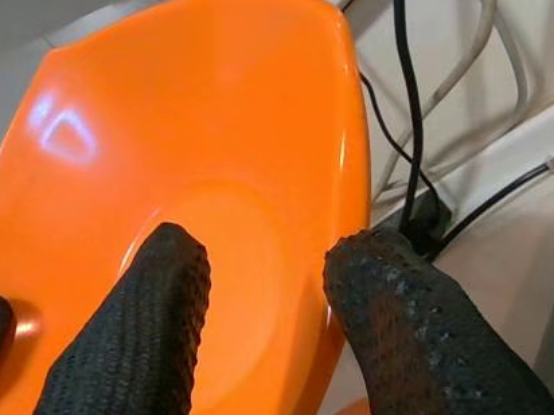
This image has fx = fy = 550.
Check: the surface at (257, 152) nearer than 0.25 metres to camera? Answer yes or no.
Yes.
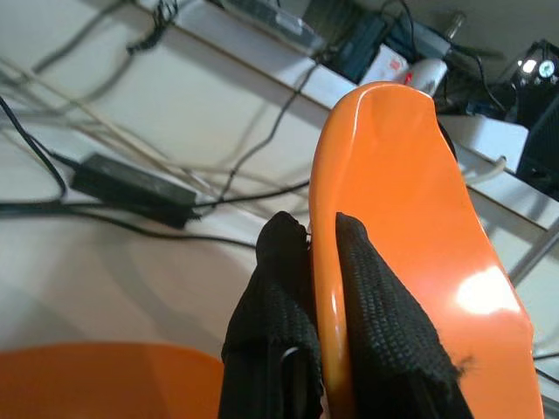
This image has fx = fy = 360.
Check: the surface at (305, 46) nearer than 0.5 metres to camera? Answer yes or no.
Yes.
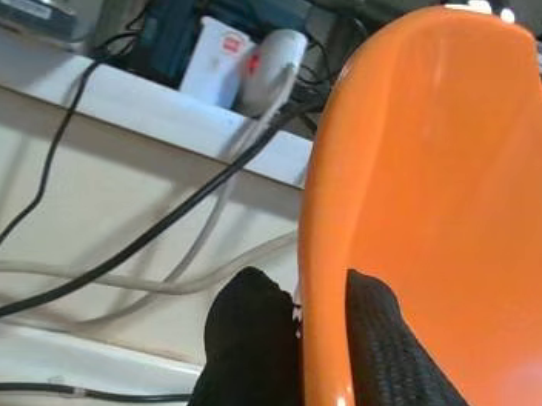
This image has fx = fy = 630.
Check: the surface at (399, 357) nearer than 0.13 metres to camera? Answer yes or no.
Yes.
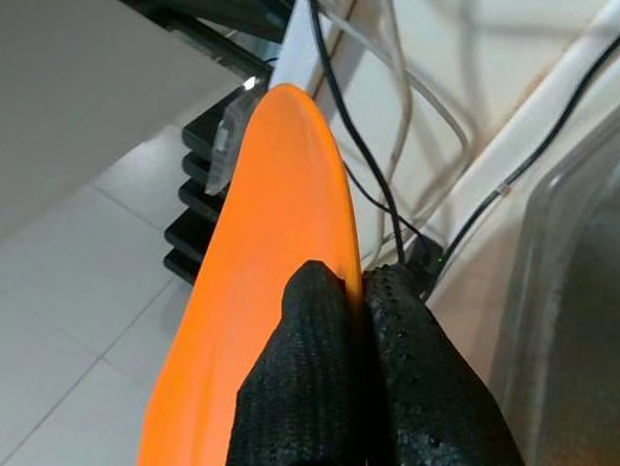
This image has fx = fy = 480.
Check: the surface at (558, 448) nearer than 0.094 metres to camera? Answer yes or no.
No.
